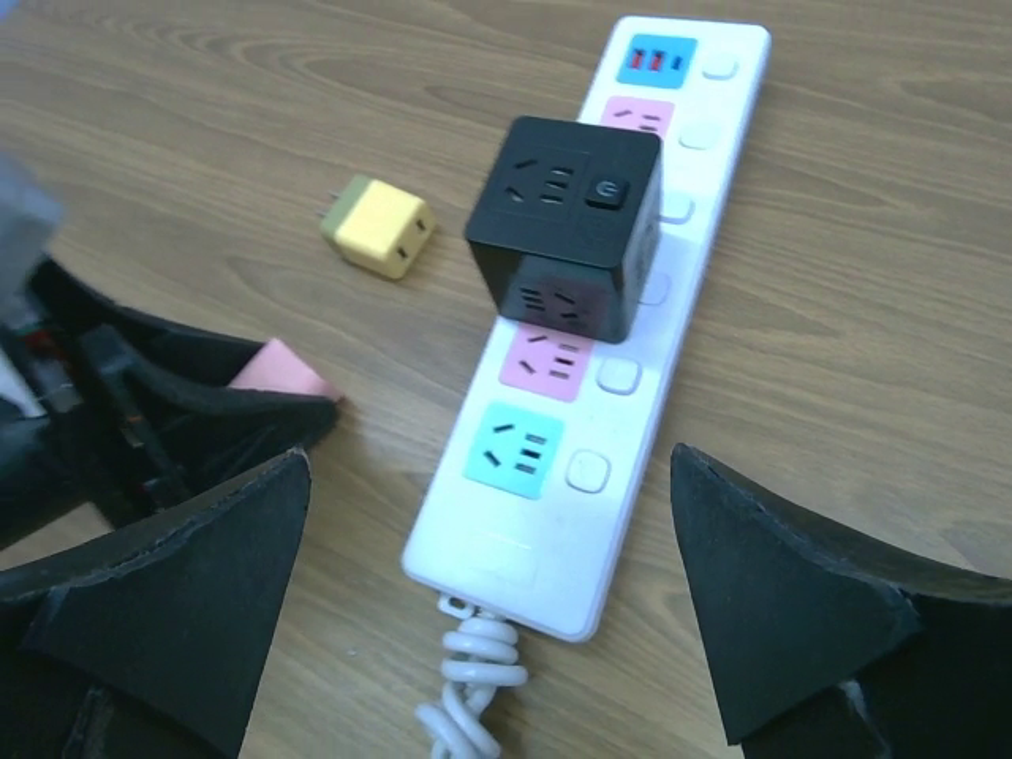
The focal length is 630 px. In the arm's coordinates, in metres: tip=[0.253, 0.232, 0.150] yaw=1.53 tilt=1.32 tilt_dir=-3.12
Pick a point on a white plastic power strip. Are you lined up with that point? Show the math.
White plastic power strip: pixel (528, 552)
Where the gripper would land if lowered straight down: (551, 542)
Error right in the picture: about -0.009 m
Error up in the picture: about -0.003 m
Picture right, in the arm's axes = (cos(yaw), sin(yaw)) = (cos(1.53), sin(1.53)) = (0.041, 0.999)
Picture up, in the arm's axes = (-sin(yaw), cos(yaw)) = (-0.999, 0.041)
Move = error right * picture right + error up * picture up = -0.009 * (0.041, 0.999) + (-0.003) * (-0.999, 0.041) = (0.003, -0.009) m
Goal = tip + move = (0.253, 0.232) + (0.003, -0.009) = (0.256, 0.223) m
Length of the move = sqrt(0.003^2 + (-0.009)^2) = 0.009 m
Lined up (within 0.02 m)? 0.009 < 0.02, so yes
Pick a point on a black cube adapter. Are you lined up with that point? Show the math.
Black cube adapter: pixel (560, 233)
Where the gripper would land if lowered straight down: (551, 542)
Error right in the picture: about 0.016 m
Error up in the picture: about 0.092 m
Picture right, in the arm's axes = (cos(yaw), sin(yaw)) = (cos(1.53), sin(1.53)) = (0.041, 0.999)
Picture up, in the arm's axes = (-sin(yaw), cos(yaw)) = (-0.999, 0.041)
Move = error right * picture right + error up * picture up = 0.016 * (0.041, 0.999) + 0.092 * (-0.999, 0.041) = (-0.091, 0.020) m
Goal = tip + move = (0.253, 0.232) + (-0.091, 0.020) = (0.162, 0.252) m
Length of the move = sqrt((-0.091)^2 + 0.020^2) = 0.093 m
Lined up (within 0.02 m)? 0.093 >= 0.02, so no
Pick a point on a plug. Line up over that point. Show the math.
Plug: pixel (377, 225)
Where the gripper would land if lowered straight down: (551, 542)
Error right in the picture: about -0.082 m
Error up in the picture: about 0.160 m
Picture right, in the arm's axes = (cos(yaw), sin(yaw)) = (cos(1.53), sin(1.53)) = (0.041, 0.999)
Picture up, in the arm's axes = (-sin(yaw), cos(yaw)) = (-0.999, 0.041)
Move = error right * picture right + error up * picture up = -0.082 * (0.041, 0.999) + 0.160 * (-0.999, 0.041) = (-0.163, -0.075) m
Goal = tip + move = (0.253, 0.232) + (-0.163, -0.075) = (0.090, 0.157) m
Length of the move = sqrt((-0.163)^2 + (-0.075)^2) = 0.179 m
Lined up already (within 0.02 m)? 0.179 >= 0.02, so no
